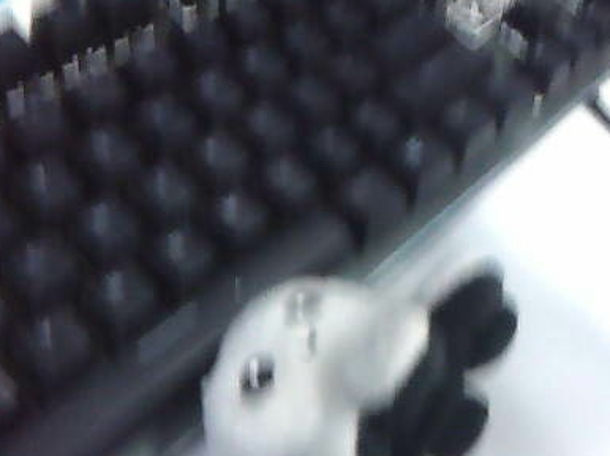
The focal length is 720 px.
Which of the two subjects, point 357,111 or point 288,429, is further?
point 357,111

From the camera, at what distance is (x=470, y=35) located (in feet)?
0.872

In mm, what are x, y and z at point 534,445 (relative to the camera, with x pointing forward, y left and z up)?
(216, -70, -67)

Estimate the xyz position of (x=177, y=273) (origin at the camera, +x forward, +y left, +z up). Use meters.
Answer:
(0.194, 0.033, -0.012)

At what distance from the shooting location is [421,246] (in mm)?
253

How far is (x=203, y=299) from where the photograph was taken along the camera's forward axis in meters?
0.192

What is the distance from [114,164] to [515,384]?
14.0 cm

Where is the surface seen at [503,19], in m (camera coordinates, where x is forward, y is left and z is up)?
(0.278, -0.079, 0.083)

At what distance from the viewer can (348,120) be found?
0.230 meters

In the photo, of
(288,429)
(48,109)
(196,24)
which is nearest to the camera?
(288,429)

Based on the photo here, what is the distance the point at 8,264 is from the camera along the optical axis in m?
0.190

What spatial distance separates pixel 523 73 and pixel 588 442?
132mm

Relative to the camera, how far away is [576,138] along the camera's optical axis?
295mm

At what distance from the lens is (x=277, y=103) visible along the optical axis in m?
0.229

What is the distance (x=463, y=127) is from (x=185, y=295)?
0.107m

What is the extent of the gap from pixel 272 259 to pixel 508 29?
0.145 m

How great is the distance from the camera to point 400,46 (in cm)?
24.9

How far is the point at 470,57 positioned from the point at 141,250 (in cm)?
13.4

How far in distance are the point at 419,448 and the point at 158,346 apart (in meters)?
0.069

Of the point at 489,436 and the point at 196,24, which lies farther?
the point at 196,24

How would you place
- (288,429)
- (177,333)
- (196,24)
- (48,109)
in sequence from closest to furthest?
(288,429) → (177,333) → (48,109) → (196,24)

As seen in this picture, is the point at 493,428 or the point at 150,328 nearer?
the point at 150,328

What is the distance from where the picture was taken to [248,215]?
0.205 metres
